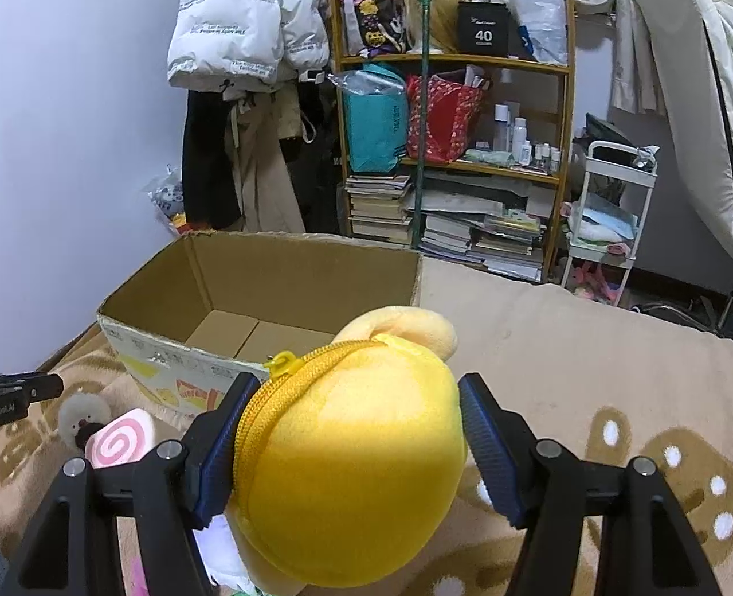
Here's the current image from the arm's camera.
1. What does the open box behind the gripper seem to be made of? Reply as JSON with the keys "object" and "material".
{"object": "open box", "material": "cardboard"}
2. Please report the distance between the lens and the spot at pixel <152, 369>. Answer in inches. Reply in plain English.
Roughly 9.5 inches.
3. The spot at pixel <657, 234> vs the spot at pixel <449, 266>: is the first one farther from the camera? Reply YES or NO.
YES
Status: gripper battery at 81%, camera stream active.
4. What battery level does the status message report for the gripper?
The gripper battery is reported at 81%.
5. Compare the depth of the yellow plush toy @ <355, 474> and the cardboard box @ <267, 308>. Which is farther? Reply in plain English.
The cardboard box is the more distant one.
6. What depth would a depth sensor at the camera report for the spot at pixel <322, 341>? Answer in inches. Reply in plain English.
14.1 inches or so.
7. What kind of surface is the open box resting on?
It is resting on a soft beige blanket or cover with brown patterns.
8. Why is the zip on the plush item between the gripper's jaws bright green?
The zip isn't green; it is yellow.
